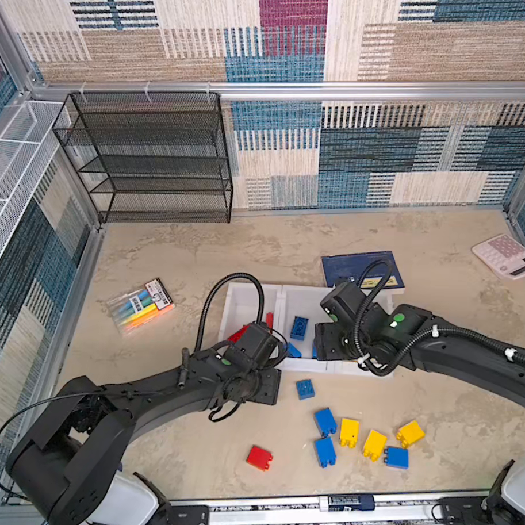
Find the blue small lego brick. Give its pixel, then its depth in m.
(305, 388), 0.890 m
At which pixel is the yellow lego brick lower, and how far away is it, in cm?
(375, 444), 81.6 cm
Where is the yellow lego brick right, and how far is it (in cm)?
(411, 434), 82.7 cm
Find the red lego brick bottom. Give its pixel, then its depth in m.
(256, 455), 0.819 m
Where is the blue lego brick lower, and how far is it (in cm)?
(326, 455), 80.7 cm
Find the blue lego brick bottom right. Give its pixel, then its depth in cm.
(399, 458), 81.7 cm
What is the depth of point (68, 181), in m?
1.118
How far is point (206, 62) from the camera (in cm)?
92.5
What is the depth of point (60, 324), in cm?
106.9
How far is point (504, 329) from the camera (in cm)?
99.4
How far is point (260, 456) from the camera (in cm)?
81.8
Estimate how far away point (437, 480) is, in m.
0.801
